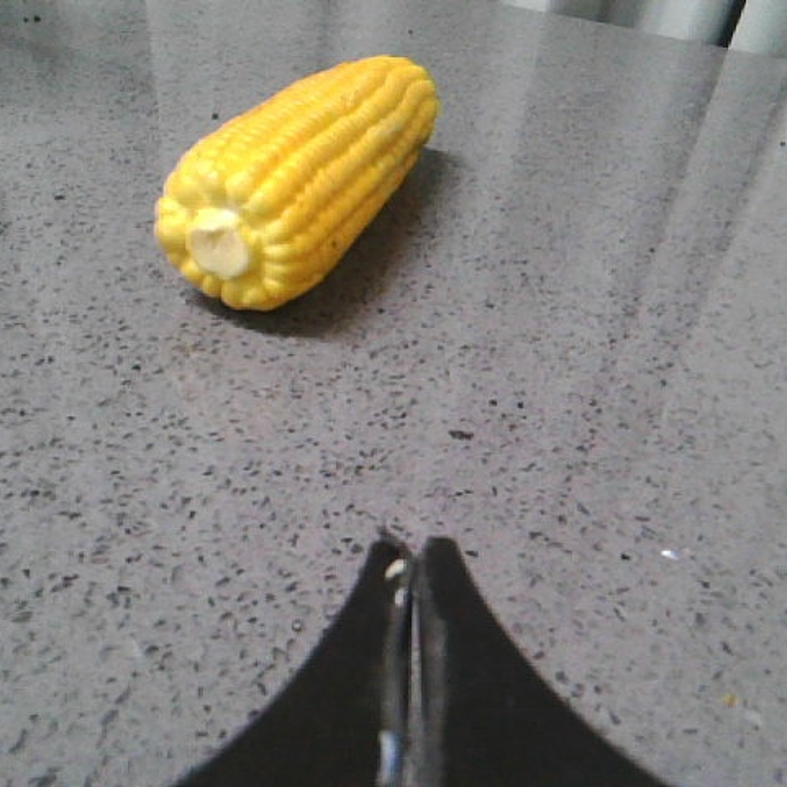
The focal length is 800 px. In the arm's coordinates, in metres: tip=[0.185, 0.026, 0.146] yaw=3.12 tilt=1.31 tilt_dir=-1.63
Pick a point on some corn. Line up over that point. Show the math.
Corn: at (268, 200)
Going straight down, the gripper lands at: (393, 738)
Error right in the picture ~ -0.037 m
Error up in the picture ~ 0.117 m
Picture right, in the arm's axes = (cos(yaw), sin(yaw)) = (cos(3.12), sin(3.12)) = (-1.000, 0.022)
Picture up, in the arm's axes = (-sin(yaw), cos(yaw)) = (-0.022, -1.000)
Move = error right * picture right + error up * picture up = -0.037 * (-1.000, 0.022) + 0.117 * (-0.022, -1.000) = (0.034, -0.118) m
New position = tip + move = (0.185, 0.026) + (0.034, -0.118) = (0.219, -0.092) m
Distance to move = sqrt(0.034**2 + (-0.118)**2) = 0.123 m
Lined up to begin with (within 0.02 m)? 0.123 >= 0.02, so no
